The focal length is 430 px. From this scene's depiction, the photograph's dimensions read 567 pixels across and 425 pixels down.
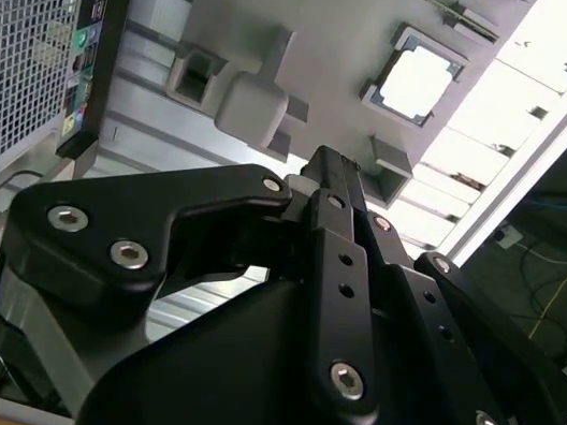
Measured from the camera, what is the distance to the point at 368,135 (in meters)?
0.35

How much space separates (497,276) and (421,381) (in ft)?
5.31

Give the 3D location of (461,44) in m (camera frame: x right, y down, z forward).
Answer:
(0.131, -0.124, 0.302)

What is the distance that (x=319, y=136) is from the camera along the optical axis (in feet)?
1.16

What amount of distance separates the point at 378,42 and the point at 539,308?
1625 mm

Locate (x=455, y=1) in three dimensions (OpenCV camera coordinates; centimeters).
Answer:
(12.2, -14.9, 28.7)

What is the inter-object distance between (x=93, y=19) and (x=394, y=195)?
25.5 centimetres

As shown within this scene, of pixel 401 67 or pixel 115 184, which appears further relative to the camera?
pixel 401 67

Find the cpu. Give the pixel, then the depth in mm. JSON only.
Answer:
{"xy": [419, 82], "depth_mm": 307}

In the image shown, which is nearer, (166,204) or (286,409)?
(286,409)

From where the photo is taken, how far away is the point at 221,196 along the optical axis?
0.322 feet

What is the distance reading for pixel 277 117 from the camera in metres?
0.20

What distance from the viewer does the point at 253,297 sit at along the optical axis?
0.08 meters

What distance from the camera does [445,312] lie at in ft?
0.30

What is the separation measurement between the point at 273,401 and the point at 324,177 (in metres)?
0.09

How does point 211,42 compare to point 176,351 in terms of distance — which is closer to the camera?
point 176,351

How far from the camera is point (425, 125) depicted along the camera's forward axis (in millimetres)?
340

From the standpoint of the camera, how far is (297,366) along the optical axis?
0.224 ft
